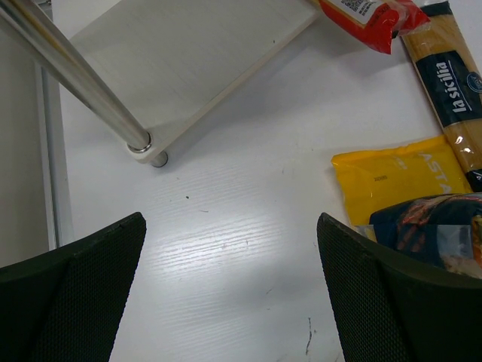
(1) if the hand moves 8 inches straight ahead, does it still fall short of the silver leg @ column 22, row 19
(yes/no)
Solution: No.
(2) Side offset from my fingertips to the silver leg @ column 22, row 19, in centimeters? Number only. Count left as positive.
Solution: 11.2
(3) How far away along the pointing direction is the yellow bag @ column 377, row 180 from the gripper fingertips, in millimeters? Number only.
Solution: 133
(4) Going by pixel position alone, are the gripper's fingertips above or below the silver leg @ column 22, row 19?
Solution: Below.
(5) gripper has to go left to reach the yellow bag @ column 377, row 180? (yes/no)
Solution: No.
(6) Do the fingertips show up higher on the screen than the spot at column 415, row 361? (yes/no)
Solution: Yes.
